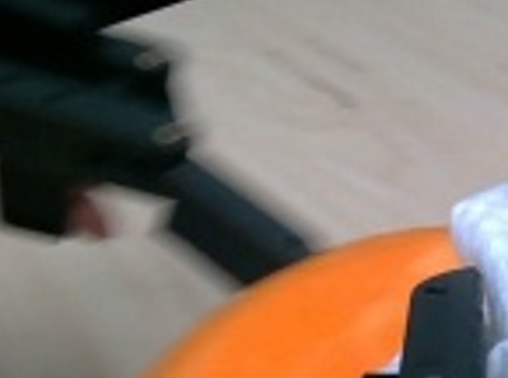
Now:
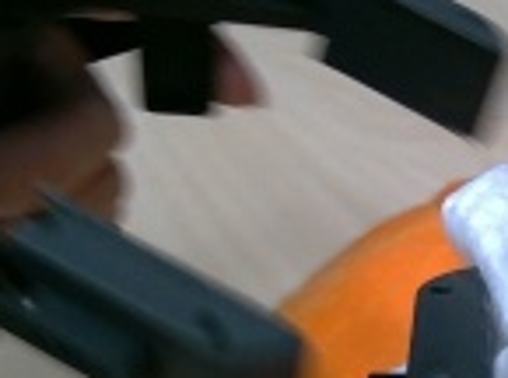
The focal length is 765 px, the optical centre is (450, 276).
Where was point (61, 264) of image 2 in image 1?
moved
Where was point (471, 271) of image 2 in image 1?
moved
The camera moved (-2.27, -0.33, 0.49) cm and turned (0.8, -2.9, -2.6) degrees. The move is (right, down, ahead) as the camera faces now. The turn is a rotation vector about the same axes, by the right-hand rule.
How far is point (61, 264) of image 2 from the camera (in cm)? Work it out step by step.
In image 1: it moved, so can't triangulate
Depth by eye ≈ 9.8 cm
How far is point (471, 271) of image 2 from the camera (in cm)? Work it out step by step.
In image 1: it moved, so can't triangulate
Depth by eye ≈ 10.5 cm
